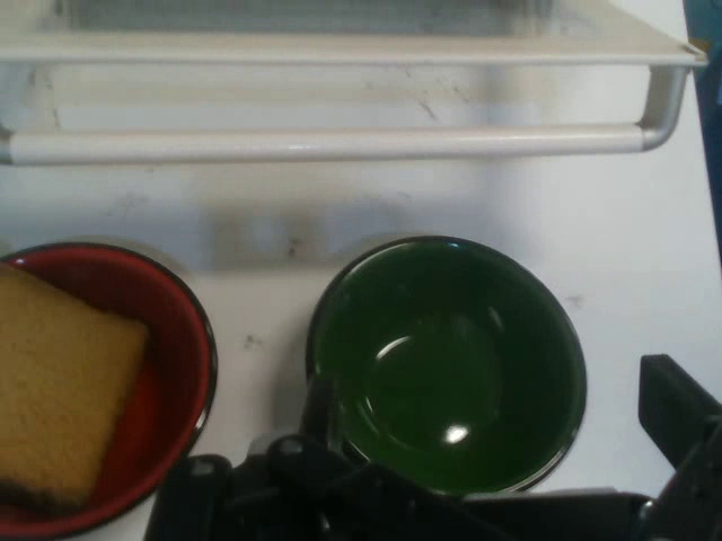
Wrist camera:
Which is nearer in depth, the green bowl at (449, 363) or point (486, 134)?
point (486, 134)

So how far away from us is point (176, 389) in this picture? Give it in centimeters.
approximately 37.5 centimeters

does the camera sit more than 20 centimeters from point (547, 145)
yes

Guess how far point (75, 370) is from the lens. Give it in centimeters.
approximately 35.1 centimeters

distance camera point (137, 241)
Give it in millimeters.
approximately 449 millimeters

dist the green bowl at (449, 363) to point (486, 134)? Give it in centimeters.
approximately 14.4 centimeters

